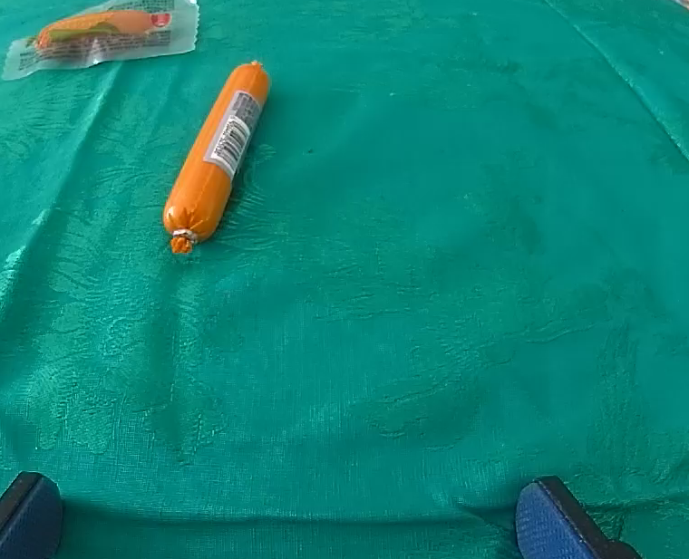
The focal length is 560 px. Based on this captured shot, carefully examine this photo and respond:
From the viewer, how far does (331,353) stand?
0.134 m

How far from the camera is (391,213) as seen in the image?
16.8cm

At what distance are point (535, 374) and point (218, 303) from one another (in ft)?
0.273

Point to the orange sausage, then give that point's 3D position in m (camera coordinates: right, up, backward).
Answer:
(218,146), at (-0.037, 0.041, -0.163)

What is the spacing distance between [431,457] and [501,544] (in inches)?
1.00

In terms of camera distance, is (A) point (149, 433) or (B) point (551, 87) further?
(B) point (551, 87)

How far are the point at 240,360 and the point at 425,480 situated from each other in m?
0.052

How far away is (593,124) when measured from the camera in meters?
0.218

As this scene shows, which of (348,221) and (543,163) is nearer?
(348,221)

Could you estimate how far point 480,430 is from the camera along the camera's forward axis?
0.405 feet

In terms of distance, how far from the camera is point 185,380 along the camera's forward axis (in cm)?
12.6

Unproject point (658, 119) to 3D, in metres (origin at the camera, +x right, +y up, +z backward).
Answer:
(0.153, 0.079, -0.232)

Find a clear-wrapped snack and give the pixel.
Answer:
(103, 33)

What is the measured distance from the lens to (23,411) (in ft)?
0.380

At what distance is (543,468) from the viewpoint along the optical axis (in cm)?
11.8

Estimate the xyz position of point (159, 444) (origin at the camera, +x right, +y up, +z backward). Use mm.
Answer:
(-41, -36, -115)

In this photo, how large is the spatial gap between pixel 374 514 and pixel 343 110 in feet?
0.488

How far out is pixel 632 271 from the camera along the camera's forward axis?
0.162 metres

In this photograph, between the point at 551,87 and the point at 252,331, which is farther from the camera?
the point at 551,87
